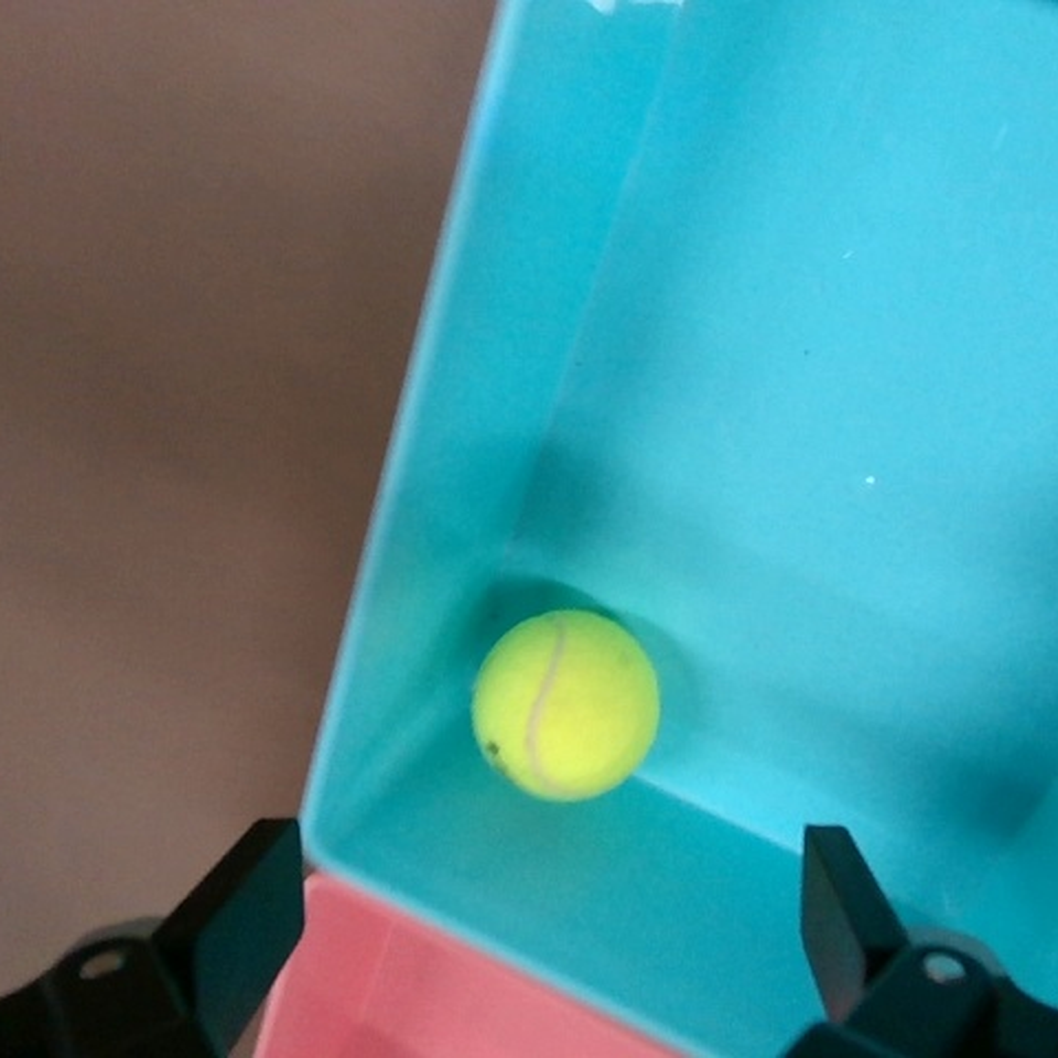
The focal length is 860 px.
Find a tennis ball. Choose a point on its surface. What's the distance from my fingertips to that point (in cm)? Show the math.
Where the fingertips would meet: pixel (559, 843), depth ≈ 16.4 cm
Tennis ball: pixel (563, 693), depth ≈ 27.6 cm
Ahead = object depth − fingertip depth = 27.6 − 16.4 = 11.2 cm
Right of the fingertips ≈ -0.6 cm
Down from the fingertips ≈ -0.8 cm
Distance = √(ahead² + right² + down²) = √(11.2² + (-0.6)² + (-0.8)²) = 11.2 cm
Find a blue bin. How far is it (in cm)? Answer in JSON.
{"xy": [867, 351], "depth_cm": 26.9}
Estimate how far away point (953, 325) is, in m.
0.260
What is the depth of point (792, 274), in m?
0.267
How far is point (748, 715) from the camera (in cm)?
32.4
